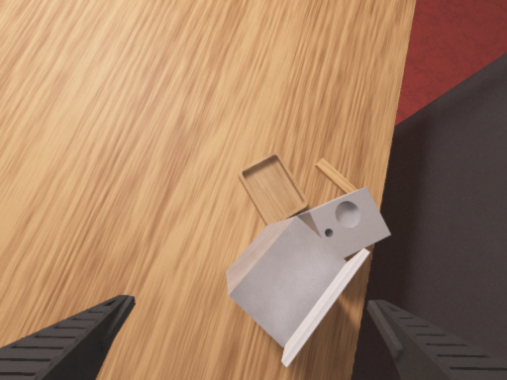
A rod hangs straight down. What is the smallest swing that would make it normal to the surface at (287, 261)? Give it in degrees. 0
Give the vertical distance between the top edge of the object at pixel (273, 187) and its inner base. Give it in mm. 10
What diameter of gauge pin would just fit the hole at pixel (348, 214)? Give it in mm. 34
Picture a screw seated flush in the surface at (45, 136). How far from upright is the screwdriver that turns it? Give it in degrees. 0
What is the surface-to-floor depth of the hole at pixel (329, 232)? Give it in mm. 16
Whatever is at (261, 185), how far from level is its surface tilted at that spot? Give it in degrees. 0
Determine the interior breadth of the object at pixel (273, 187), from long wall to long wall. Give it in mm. 63
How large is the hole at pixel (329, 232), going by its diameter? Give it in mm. 11
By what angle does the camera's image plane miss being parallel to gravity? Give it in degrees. 76
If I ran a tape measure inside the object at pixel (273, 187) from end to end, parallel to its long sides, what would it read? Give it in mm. 88
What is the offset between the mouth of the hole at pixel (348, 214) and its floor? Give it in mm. 13
